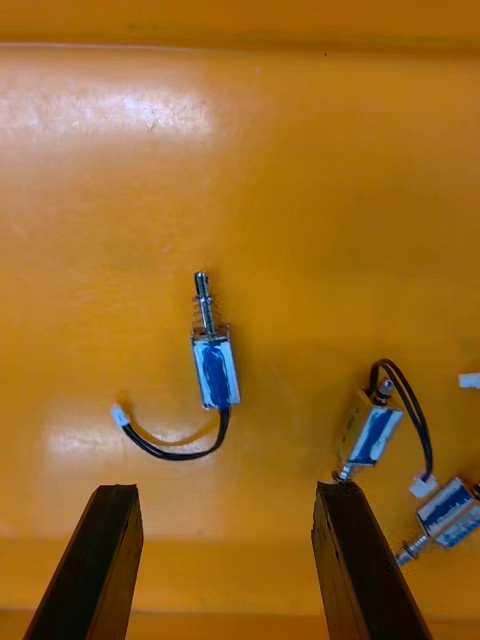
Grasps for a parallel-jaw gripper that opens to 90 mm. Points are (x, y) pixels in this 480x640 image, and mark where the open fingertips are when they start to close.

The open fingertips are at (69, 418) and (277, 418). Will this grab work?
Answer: Yes

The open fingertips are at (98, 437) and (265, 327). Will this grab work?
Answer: Yes

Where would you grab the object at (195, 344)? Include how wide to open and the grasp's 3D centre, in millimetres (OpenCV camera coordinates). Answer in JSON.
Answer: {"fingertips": [[153, 355], [270, 408]], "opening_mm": 54, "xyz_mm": [-7, 30, 163]}

